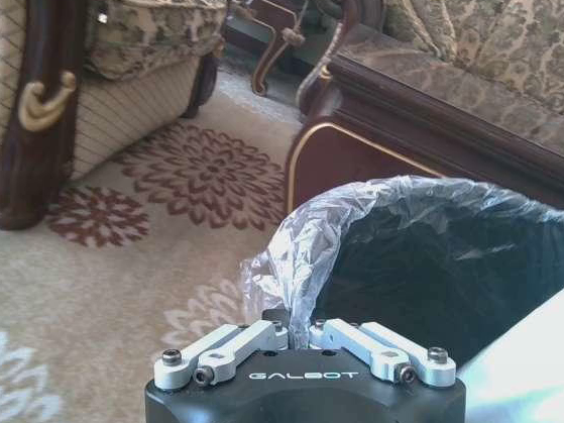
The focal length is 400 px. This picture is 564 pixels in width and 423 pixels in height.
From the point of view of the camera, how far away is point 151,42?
31.39 inches

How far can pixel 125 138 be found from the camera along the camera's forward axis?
1.02 m

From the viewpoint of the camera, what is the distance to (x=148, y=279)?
30.78 inches

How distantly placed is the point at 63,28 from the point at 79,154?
29.1 cm

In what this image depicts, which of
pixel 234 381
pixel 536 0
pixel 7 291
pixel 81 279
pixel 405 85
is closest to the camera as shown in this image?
pixel 234 381

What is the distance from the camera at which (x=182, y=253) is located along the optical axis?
0.87 metres

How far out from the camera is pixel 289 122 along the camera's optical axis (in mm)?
1833

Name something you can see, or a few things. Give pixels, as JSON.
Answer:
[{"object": "bag liner", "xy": [278, 270]}]

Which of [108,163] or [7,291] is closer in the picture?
[7,291]

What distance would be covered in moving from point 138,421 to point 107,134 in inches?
24.82

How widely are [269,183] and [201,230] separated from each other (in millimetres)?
390

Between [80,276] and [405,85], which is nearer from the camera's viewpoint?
[405,85]

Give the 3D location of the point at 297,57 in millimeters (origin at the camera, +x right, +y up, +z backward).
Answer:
(91, 944, -2464)

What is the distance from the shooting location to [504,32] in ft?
6.85

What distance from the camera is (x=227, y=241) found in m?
0.97

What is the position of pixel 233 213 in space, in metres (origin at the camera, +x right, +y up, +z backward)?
(-0.132, -0.006, -1.079)

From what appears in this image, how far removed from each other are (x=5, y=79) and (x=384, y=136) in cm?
58.3

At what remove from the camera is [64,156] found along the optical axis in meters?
0.76
